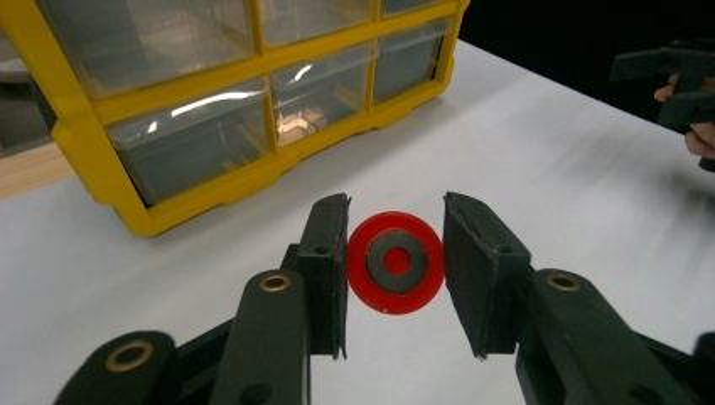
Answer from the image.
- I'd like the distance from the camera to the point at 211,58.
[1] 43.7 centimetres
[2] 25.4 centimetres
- [2] 25.4 centimetres
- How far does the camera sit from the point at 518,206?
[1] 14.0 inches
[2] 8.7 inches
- [1] 14.0 inches
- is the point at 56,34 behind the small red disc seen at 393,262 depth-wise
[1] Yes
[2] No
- [1] Yes
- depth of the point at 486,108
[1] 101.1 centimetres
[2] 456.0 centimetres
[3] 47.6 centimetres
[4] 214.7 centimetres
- [3] 47.6 centimetres
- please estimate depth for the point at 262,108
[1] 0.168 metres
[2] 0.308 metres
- [2] 0.308 metres
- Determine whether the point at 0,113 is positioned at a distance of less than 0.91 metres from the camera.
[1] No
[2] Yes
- [1] No
